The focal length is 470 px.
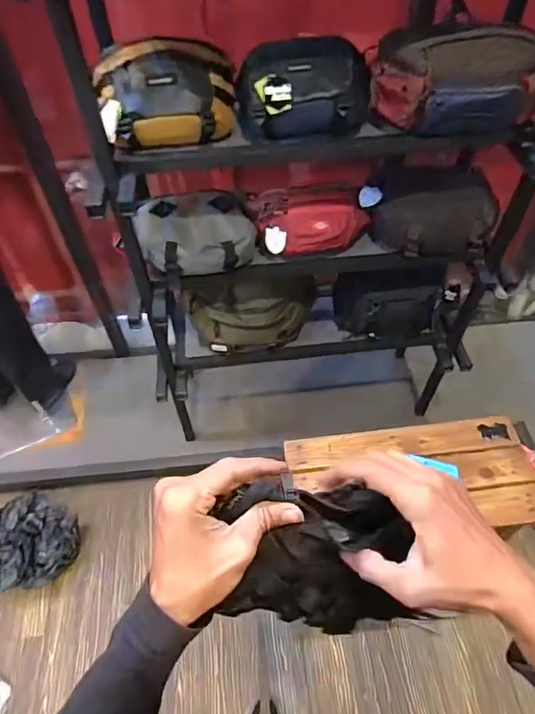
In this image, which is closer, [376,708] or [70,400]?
[376,708]

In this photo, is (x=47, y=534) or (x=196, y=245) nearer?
(x=196, y=245)

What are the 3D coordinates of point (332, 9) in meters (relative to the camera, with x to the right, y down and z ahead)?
(0.203, -1.070, 1.504)

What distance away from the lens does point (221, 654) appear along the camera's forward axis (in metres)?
1.27

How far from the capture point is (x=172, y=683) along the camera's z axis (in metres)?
1.25

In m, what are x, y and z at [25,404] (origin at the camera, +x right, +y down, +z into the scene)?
(-0.818, 0.165, 1.599)

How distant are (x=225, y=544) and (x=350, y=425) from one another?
1570 millimetres

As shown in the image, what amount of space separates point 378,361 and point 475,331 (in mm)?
476

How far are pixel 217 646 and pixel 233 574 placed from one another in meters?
1.18

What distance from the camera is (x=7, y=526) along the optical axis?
140.3 cm

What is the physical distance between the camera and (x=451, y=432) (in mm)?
1158

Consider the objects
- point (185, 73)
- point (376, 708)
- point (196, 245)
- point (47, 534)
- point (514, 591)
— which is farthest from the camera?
point (47, 534)

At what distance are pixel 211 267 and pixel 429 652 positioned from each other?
117.0cm

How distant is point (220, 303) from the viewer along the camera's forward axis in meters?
1.25

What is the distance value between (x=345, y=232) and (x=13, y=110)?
867mm

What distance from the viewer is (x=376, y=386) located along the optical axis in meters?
1.81

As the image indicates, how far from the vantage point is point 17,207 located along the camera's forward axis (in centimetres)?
165.0

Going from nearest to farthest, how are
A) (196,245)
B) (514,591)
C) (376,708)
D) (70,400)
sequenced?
(514,591) < (196,245) < (376,708) < (70,400)

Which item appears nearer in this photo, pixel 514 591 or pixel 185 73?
pixel 514 591

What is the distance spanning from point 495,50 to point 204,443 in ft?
4.42

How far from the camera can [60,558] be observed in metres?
1.35

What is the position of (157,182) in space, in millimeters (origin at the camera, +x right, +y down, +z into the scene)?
(-333, -528, 1465)

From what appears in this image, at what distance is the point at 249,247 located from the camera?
42.57 inches
